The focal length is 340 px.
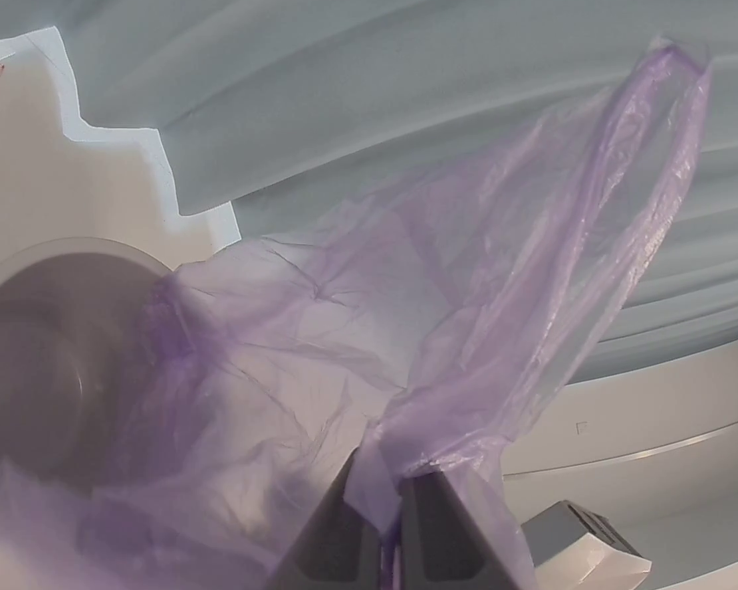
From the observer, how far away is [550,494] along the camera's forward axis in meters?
2.05

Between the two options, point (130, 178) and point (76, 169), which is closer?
point (76, 169)

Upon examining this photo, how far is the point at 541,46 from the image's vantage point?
31.2 centimetres

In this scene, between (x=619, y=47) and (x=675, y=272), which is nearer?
(x=619, y=47)

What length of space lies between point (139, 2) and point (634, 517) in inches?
128.16

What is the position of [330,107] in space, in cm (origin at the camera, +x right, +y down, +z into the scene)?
(-5.2, -24.1, 40.3)

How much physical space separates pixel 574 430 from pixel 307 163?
8.069ft

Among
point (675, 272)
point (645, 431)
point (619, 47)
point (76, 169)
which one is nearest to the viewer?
point (619, 47)

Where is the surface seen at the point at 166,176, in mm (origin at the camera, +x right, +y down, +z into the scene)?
(-346, -196, 514)

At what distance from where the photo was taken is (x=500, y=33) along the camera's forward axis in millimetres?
319

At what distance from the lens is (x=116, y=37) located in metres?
0.30

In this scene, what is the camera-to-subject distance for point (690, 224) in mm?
612

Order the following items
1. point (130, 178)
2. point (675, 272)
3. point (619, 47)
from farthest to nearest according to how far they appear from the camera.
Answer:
point (675, 272) > point (130, 178) > point (619, 47)

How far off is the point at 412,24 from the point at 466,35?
6.7cm

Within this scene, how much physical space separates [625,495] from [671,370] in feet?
3.03

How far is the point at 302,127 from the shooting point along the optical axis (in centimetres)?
42.2

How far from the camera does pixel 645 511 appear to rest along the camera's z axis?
1.77 metres

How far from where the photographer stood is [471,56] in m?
0.34

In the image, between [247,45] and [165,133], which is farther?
[165,133]

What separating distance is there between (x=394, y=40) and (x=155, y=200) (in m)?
0.44

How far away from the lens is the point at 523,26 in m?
0.31

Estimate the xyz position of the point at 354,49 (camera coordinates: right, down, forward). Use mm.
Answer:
(-20, -307, 369)

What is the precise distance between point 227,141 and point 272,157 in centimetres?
8.3
